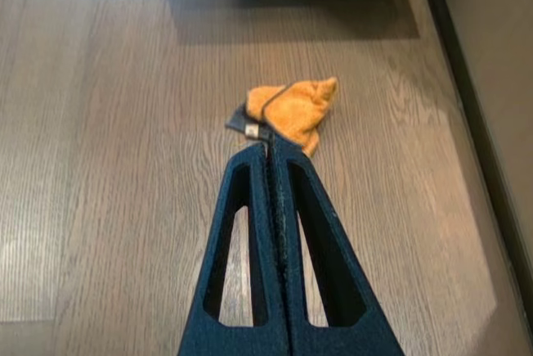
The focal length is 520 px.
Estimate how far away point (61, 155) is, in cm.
83.7
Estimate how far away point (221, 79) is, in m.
0.908
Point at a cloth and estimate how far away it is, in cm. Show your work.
Pixel: (292, 108)
Opposite edges: (249, 90), (325, 118)
Span in pixels = √((325 - 249)² + (118 - 90)²) = 81 px
Physical span ≈ 13.2 cm
Depth = focal length × physical span / span in pixels = 520 × 13.2 / 81 = 84.7 cm
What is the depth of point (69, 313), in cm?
71.5
